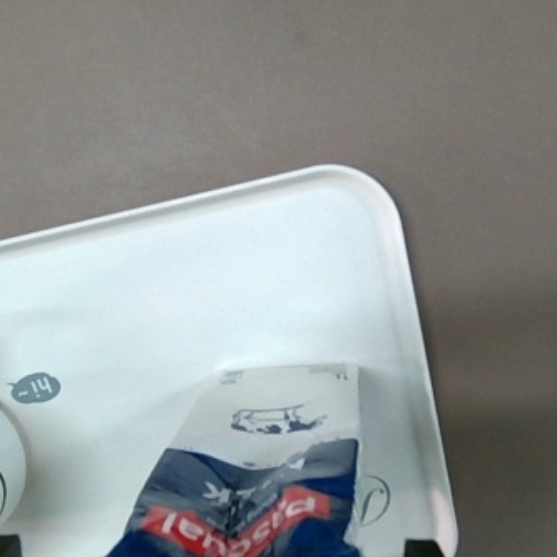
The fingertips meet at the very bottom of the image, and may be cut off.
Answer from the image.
How do I reposition the tool tip sideways and up or down so it's aimed at the milk at (x=250, y=537)?
Answer:
0.008 m right; 0.009 m up
